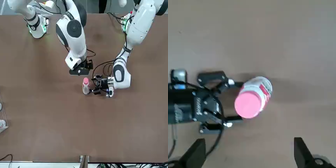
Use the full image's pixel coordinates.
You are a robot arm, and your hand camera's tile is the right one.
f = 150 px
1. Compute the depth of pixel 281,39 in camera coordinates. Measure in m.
It's roughly 0.393m from the lens.
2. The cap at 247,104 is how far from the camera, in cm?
It's 21.8cm away.
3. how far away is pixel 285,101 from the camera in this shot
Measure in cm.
Roughly 40.9cm.
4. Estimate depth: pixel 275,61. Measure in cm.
About 40.1cm from the camera.
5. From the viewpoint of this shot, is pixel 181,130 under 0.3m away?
no
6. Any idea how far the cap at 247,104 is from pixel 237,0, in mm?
I get 311mm.
